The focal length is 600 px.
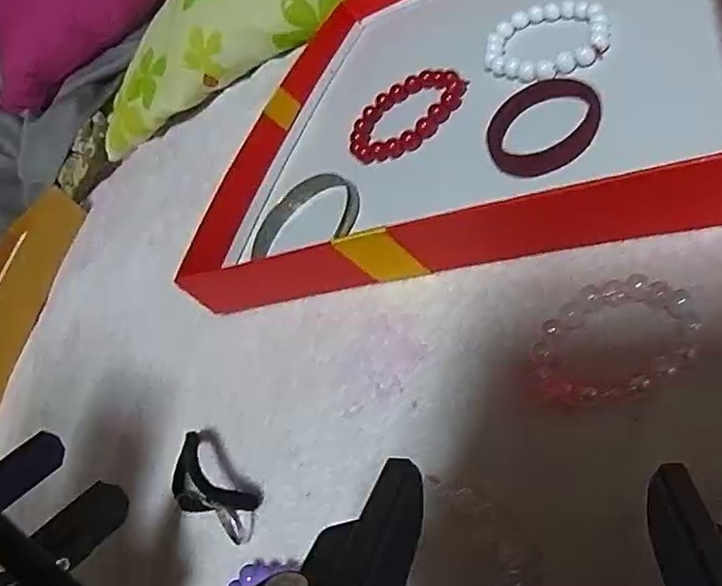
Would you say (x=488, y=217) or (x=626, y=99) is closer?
(x=488, y=217)

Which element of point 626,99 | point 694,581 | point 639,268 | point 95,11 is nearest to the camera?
point 694,581

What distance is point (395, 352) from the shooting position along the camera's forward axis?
0.702 ft

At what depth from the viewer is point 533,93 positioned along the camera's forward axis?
0.781 feet

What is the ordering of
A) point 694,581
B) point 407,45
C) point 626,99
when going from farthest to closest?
point 407,45, point 626,99, point 694,581

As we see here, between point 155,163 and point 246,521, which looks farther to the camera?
point 155,163

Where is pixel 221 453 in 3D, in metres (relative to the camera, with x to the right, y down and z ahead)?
(-0.063, 0.068, 0.251)

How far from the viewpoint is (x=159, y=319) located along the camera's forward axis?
0.363 metres

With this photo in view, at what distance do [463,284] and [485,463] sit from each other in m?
0.069

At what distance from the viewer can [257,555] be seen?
0.679ft

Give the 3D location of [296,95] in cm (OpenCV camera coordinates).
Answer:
(-4.7, -12.8, 37.9)

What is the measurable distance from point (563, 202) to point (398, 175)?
0.112m

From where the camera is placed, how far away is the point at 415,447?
0.186 metres

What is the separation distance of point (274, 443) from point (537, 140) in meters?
0.158

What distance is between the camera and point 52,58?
2.727ft

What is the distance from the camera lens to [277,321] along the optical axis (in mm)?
273

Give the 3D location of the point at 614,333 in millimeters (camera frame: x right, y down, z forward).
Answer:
(73, 12, 161)

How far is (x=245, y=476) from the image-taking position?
0.233 m

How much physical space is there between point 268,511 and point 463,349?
96 mm

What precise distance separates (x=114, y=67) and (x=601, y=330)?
87.6 cm

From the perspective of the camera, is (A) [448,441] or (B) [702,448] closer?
(B) [702,448]

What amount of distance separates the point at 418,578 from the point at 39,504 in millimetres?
327

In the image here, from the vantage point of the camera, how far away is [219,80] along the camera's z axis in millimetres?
575
